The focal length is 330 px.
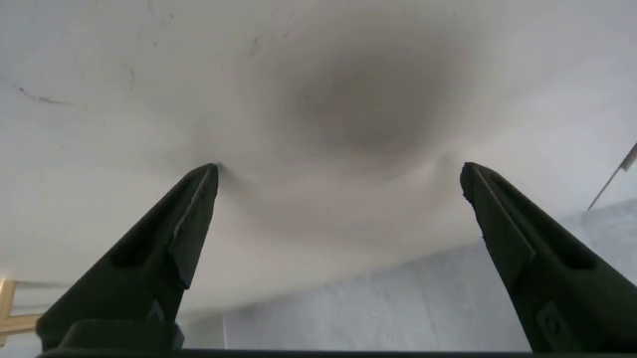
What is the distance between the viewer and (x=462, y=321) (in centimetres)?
53.0

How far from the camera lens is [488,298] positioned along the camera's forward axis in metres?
0.517

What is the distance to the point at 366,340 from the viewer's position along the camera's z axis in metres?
0.607

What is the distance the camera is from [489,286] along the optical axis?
520mm
